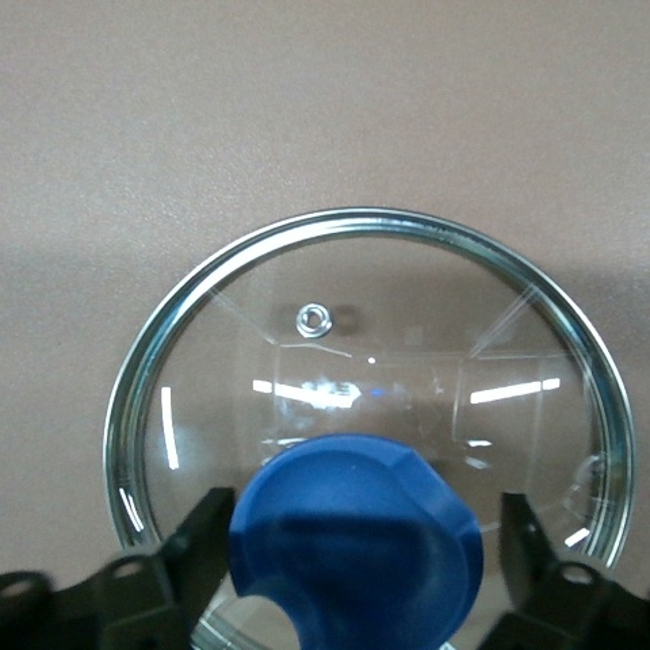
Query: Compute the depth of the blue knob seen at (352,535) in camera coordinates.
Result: 12.1 centimetres
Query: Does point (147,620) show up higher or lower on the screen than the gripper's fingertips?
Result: Lower
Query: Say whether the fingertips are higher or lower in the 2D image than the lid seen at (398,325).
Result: Lower
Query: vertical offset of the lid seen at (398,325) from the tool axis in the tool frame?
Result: Up: 6.3 centimetres
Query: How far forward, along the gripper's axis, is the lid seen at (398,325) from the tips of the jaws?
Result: 1.5 centimetres
